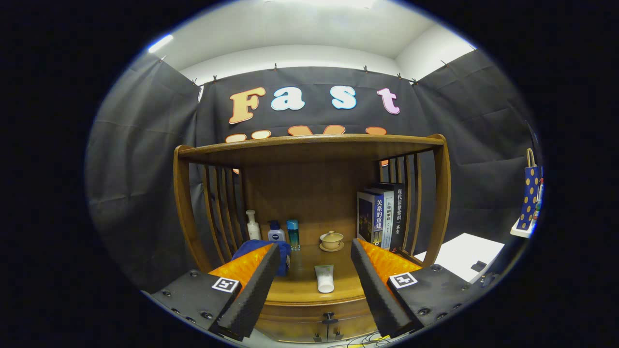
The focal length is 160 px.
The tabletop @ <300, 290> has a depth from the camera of 29.5 cm.
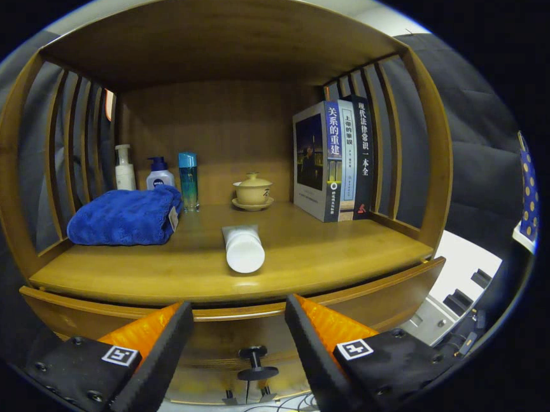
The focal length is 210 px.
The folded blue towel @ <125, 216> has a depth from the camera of 23.5 cm.
